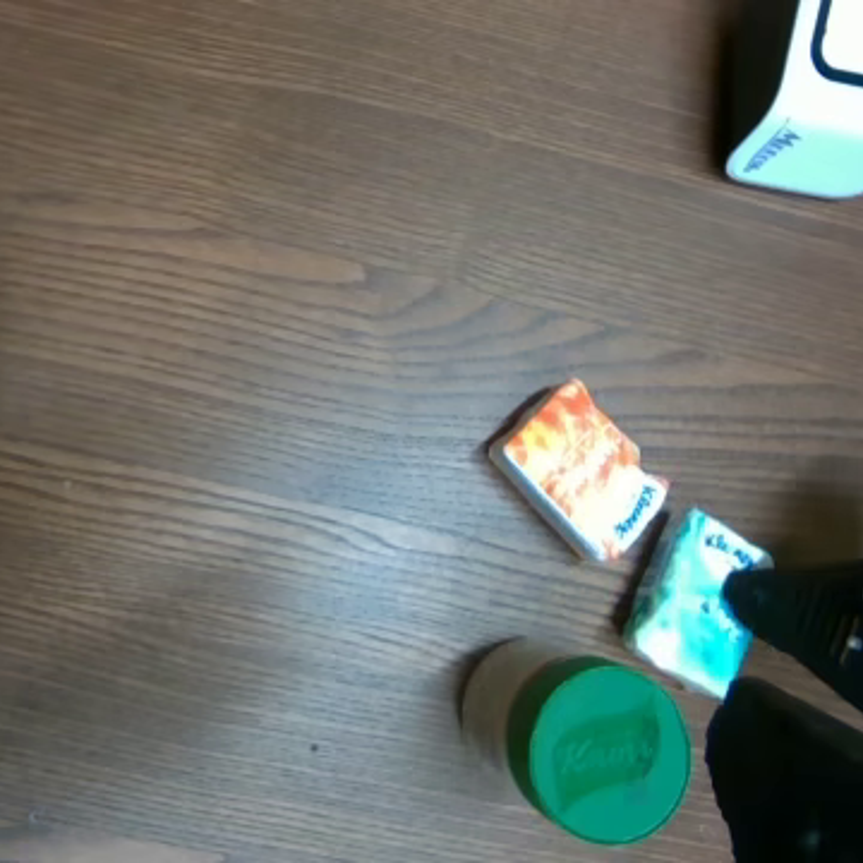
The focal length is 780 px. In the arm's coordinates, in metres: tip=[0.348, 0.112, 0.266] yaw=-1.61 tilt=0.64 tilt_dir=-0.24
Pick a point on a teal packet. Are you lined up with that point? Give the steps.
Teal packet: at (684, 634)
Going straight down, the gripper lands at: (248, 601)
Gap right in the picture ≈ 0.200 m
Gap up in the picture ≈ -0.013 m
Picture right, in the arm's axes = (cos(yaw), sin(yaw)) = (cos(-1.61), sin(-1.61)) = (-0.039, -0.999)
Picture up, in the arm's axes = (-sin(yaw), cos(yaw)) = (0.999, -0.039)
Move = gap right × picture right + gap up × picture up = 0.200 × (-0.039, -0.999) + (-0.013) × (0.999, -0.039) = (-0.021, -0.199) m
Goal = tip + move = (0.348, 0.112) + (-0.021, -0.199) = (0.327, -0.087) m
Length of the move = √((-0.021)² + (-0.199)²) = 0.200 m
Lined up (within 0.02 m)? 0.200 ≥ 0.02, so no
